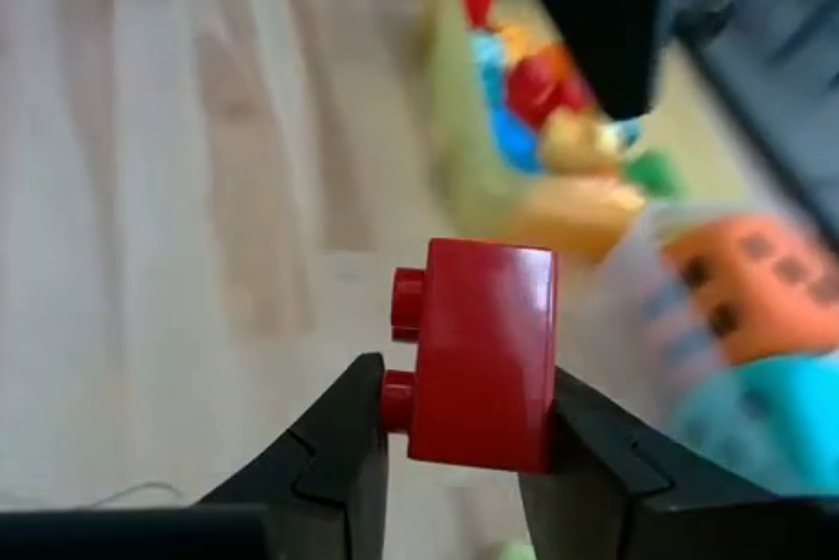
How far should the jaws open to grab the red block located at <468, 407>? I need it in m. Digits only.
0.019

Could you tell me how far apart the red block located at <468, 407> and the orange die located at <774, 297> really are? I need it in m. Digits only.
0.270

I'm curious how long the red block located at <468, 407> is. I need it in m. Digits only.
0.031

